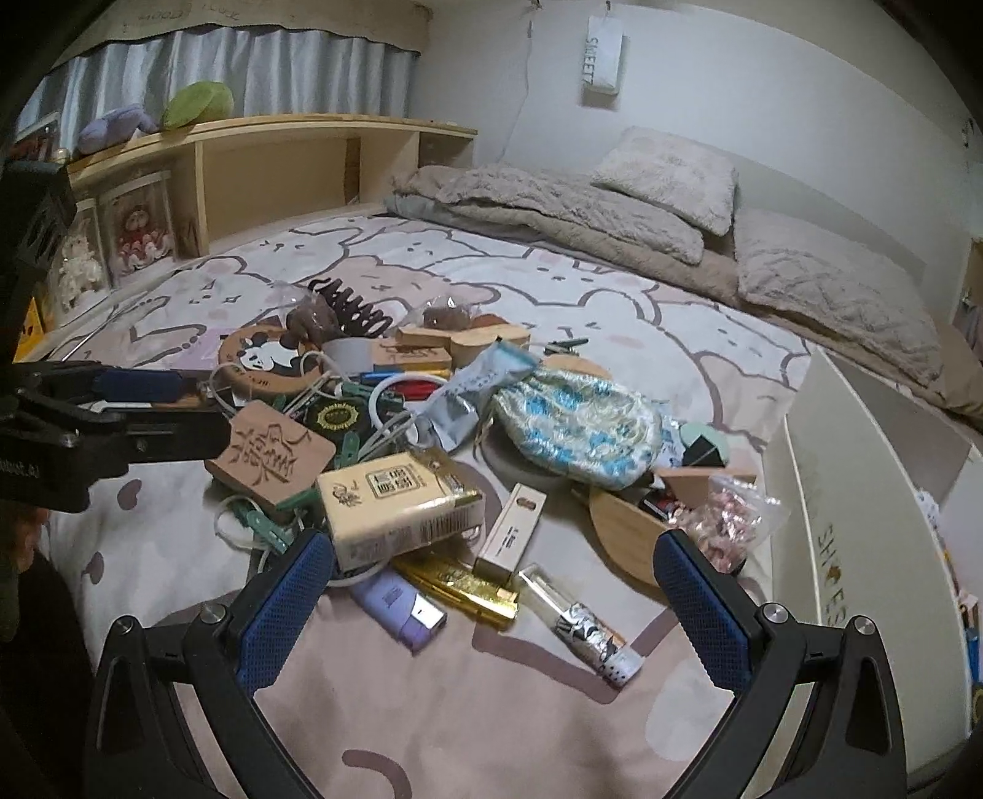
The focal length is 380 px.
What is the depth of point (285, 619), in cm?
7.4
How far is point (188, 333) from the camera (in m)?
0.346
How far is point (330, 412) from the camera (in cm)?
25.9
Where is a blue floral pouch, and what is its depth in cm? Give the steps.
Location: (578, 425)
Opposite edges: (492, 401), (660, 450)
Apparent size = sqrt((660 - 492)^2 + (450 - 401)^2) = 175 px
True size: about 11.1 cm
Depth = focal length * true size / apparent size = 380 * 11.1 / 175 = 24.1 cm
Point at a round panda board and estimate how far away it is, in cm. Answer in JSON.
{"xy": [265, 360], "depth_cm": 26.6}
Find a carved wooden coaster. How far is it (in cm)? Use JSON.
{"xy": [271, 453], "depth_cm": 20.7}
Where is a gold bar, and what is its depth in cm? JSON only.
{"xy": [461, 584], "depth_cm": 17.4}
